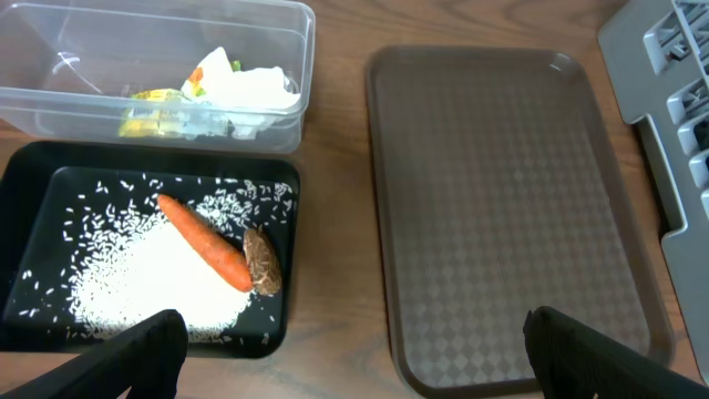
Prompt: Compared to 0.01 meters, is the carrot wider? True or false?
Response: True.

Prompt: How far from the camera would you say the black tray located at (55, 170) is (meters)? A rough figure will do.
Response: 0.37

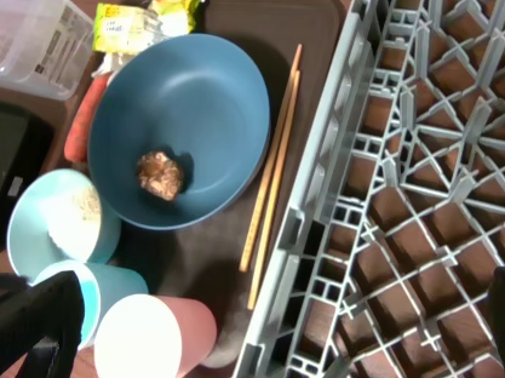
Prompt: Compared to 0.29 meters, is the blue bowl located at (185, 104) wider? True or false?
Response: False.

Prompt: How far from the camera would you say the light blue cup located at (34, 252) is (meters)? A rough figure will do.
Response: 0.43

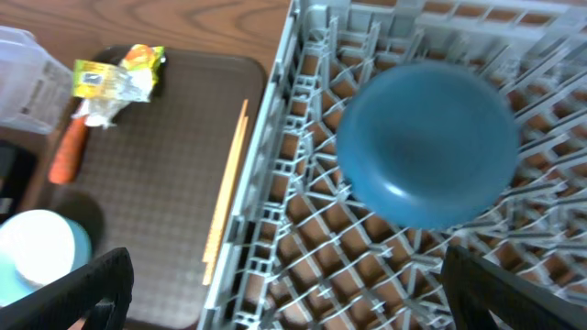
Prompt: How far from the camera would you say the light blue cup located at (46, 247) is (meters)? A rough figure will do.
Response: 0.42

